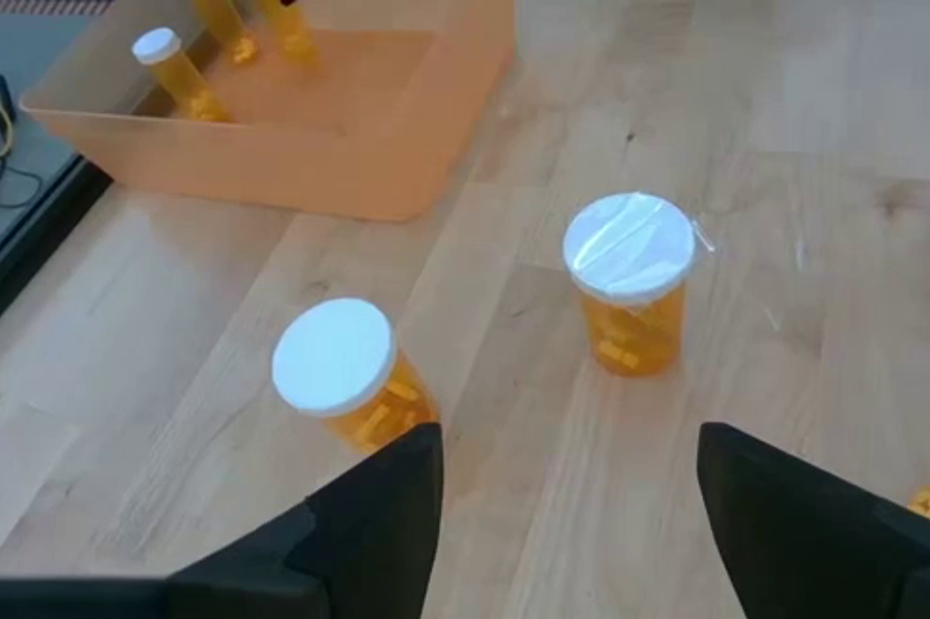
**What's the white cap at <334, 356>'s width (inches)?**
About 1.7 inches

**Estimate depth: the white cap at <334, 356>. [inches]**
About 8.3 inches

